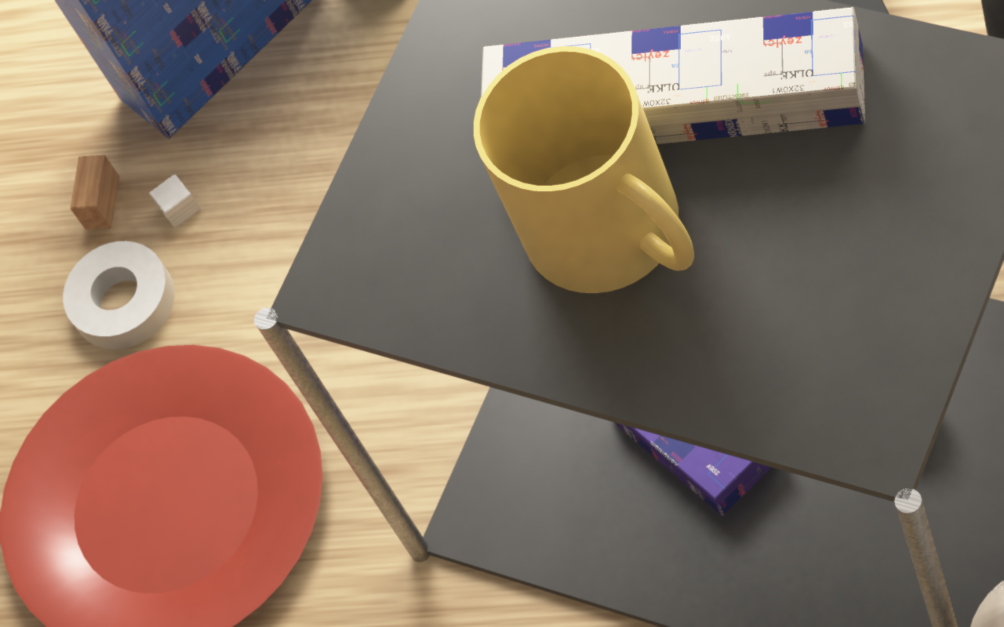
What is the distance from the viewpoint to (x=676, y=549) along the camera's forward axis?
1766 mm

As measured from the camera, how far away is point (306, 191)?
1.96m

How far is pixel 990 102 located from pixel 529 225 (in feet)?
0.81

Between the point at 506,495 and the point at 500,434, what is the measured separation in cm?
4.2

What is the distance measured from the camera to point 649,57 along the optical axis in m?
1.52

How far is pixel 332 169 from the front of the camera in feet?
6.43

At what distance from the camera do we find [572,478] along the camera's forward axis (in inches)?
71.02

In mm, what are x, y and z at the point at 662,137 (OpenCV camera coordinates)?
(83, -91, 1533)

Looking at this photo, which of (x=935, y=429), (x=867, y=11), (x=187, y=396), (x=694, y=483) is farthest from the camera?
(x=187, y=396)

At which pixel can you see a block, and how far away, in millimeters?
(95, 192), 1959 millimeters

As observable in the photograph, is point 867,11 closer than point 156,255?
Yes

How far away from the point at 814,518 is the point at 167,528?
40.6 centimetres

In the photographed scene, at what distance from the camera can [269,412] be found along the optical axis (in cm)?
187.0

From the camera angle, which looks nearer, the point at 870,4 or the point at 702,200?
the point at 702,200

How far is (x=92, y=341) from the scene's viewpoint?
193.3 cm

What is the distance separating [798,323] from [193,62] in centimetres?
63.5

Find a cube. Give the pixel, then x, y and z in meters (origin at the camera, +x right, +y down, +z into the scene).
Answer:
[175,201], at (-0.214, -0.074, 1.951)

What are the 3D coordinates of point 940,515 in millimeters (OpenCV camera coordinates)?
(255, 118, 1736)

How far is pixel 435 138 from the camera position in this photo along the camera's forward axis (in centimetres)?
157.4
